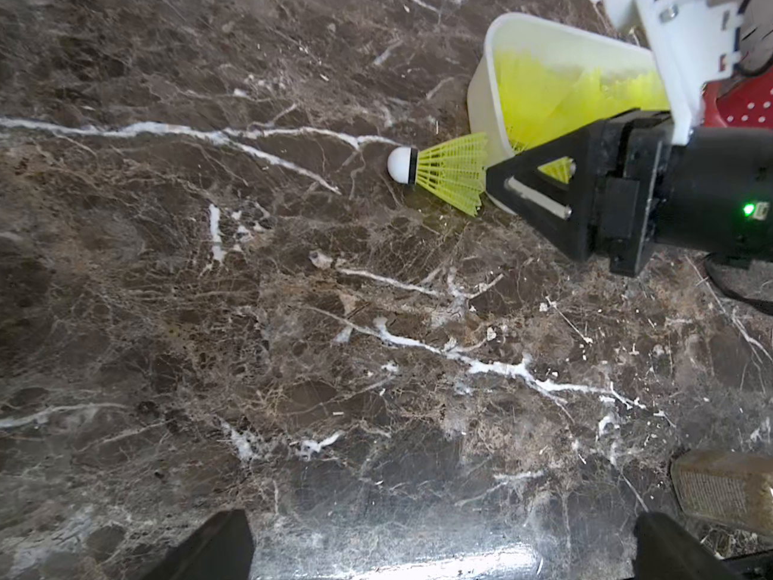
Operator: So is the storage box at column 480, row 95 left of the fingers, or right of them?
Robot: For the storage box at column 480, row 95, it's right.
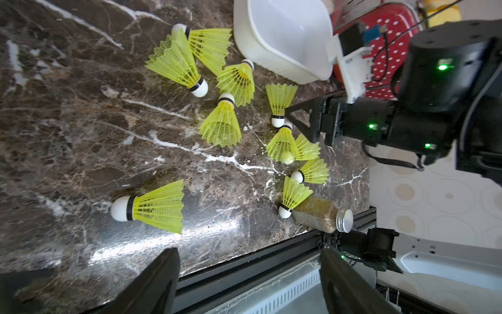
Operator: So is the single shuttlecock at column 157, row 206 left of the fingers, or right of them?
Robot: For the single shuttlecock at column 157, row 206, it's left.
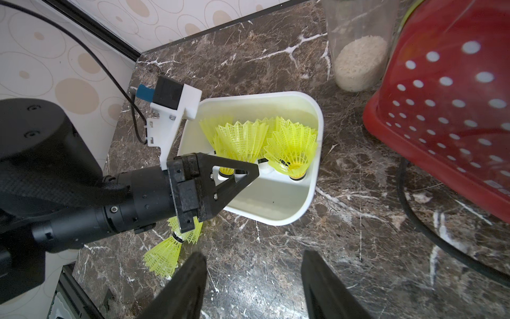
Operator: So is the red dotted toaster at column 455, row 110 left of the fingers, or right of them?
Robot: For the red dotted toaster at column 455, row 110, it's right.
